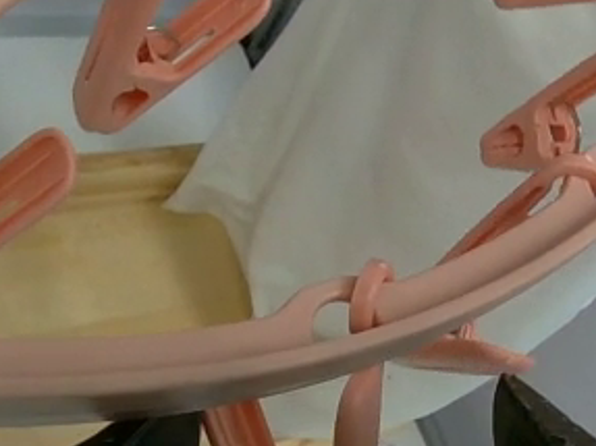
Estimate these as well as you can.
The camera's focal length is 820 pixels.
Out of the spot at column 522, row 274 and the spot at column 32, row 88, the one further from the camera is the spot at column 32, row 88.
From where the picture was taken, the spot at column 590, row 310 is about 509 millimeters away.
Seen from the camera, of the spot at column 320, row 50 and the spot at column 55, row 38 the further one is the spot at column 55, row 38.
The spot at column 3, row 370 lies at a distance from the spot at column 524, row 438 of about 74 millimeters.
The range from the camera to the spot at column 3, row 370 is 112 millimeters.
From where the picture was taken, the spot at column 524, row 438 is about 116 millimeters away.
